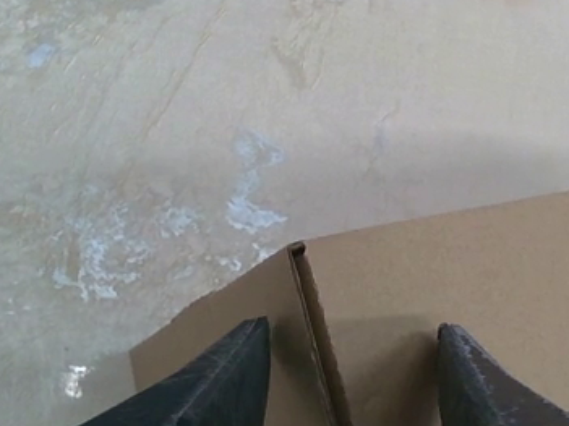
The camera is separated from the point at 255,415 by 5.3 inches.
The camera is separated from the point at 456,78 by 17.0 inches.
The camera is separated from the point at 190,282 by 12.5 inches.
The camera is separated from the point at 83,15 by 13.3 inches.
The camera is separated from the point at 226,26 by 14.5 inches.
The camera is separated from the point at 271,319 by 6.1 inches.
